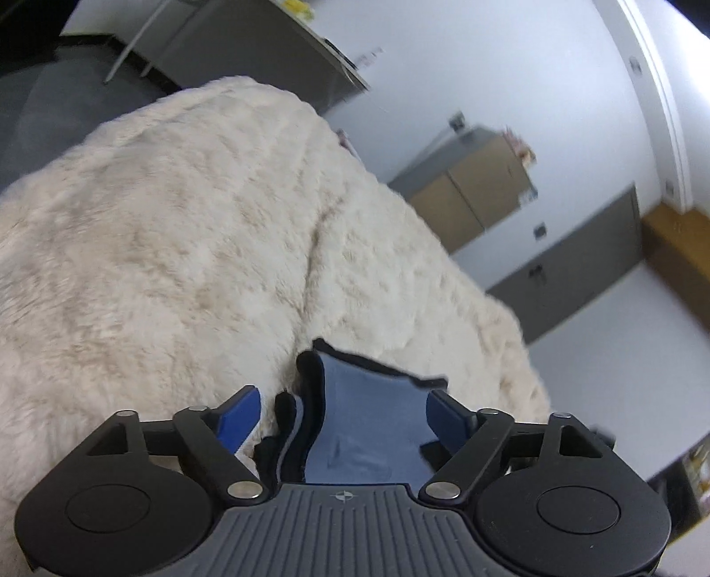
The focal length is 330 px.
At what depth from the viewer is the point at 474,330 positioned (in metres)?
0.85

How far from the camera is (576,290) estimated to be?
210.1 cm

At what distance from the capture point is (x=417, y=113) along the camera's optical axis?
145.7 centimetres

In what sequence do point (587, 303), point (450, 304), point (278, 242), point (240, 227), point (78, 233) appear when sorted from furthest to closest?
point (587, 303) → point (450, 304) → point (278, 242) → point (240, 227) → point (78, 233)

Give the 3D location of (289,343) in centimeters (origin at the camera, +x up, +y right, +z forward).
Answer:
(-1.9, -3.8, 24.1)

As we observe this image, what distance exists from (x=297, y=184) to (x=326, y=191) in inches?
3.27

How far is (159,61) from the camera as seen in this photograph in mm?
1173

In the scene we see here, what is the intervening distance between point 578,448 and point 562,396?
2.57 meters

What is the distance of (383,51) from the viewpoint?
1238mm

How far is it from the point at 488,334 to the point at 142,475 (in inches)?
39.08

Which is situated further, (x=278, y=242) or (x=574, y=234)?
(x=574, y=234)

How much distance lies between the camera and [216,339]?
18.1 centimetres

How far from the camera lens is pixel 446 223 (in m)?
1.45

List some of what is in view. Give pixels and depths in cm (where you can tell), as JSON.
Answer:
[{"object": "cream fluffy blanket", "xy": [178, 249], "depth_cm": 18.3}, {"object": "blue garment", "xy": [364, 426]}]

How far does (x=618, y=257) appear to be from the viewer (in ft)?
6.29

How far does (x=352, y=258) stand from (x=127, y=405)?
345 millimetres

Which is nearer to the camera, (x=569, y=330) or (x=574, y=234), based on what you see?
(x=574, y=234)

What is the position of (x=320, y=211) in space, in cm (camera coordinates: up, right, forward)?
(14.3, -2.9, 43.2)
